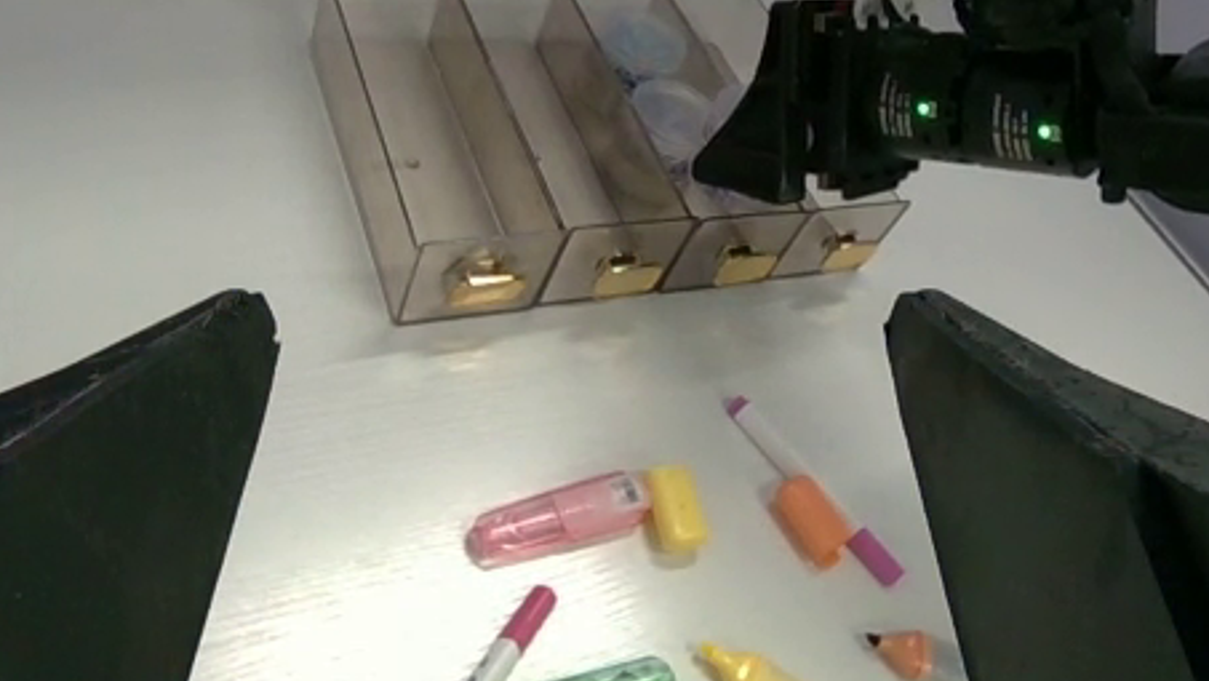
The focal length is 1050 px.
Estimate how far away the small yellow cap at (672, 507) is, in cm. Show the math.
Actual size ≈ 4.4 cm
Edges: (662, 465), (685, 558)
Size in pixels = √((685 − 662)² + (558 − 465)²) = 96 px
Distance from the camera = focal length × actual size ÷ size in pixels = 1050 × 4.4 ÷ 96 = 48.1 cm
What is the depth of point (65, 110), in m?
0.542
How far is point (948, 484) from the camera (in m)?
0.125
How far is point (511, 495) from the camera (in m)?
0.486
